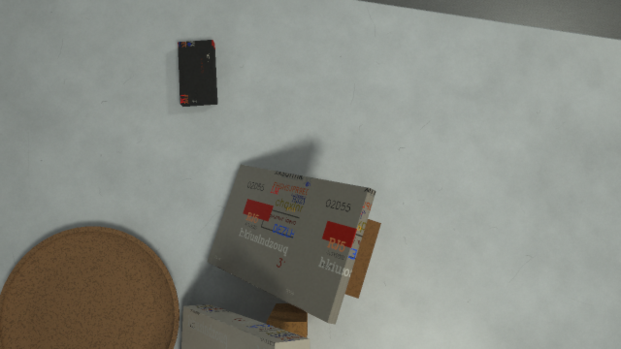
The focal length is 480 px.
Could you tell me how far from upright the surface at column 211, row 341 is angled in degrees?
33°
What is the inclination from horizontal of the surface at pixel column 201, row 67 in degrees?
0°
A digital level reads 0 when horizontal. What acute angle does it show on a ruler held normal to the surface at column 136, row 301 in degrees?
90°
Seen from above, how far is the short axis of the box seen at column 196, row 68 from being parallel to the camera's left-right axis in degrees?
3°
